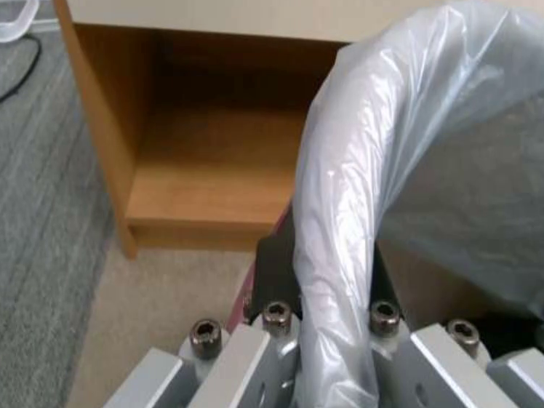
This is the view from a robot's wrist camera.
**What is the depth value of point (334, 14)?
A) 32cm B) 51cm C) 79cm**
A

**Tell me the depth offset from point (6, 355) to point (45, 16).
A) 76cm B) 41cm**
B

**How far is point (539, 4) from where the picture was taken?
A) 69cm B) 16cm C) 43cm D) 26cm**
A

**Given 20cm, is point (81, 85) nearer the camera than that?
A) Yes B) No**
B

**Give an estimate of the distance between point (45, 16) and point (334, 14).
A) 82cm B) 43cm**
A

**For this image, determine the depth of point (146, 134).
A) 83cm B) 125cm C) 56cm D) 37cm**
C

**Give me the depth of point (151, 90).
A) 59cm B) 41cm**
A

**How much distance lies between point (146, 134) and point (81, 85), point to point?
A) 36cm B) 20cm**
B

